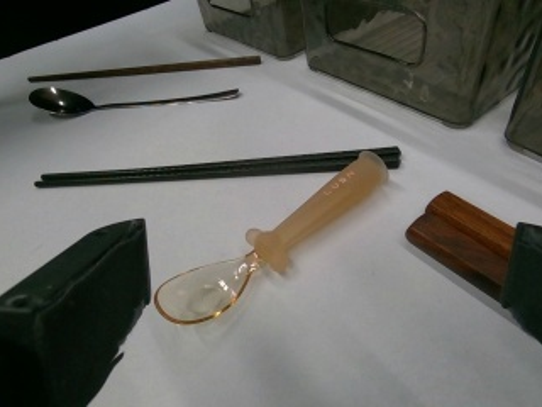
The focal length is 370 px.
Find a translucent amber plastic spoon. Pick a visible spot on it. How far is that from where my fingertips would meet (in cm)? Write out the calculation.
Where the fingertips would meet: at (316, 224), depth ≈ 11.2 cm
Translucent amber plastic spoon: at (193, 297), depth ≈ 16.9 cm
Forward = object depth - fingertip depth = 16.9 - 11.2 = 5.7 cm
Right of the fingertips ≈ -5.2 cm
Down from the fingertips ≈ 3.7 cm
Straight-line distance = √(forward² + right² + down²) = √(5.7² + (-5.2)² + 3.7²) = 8.6 cm
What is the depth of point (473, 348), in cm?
13.4
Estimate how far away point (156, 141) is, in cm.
26.7
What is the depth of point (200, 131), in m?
0.267
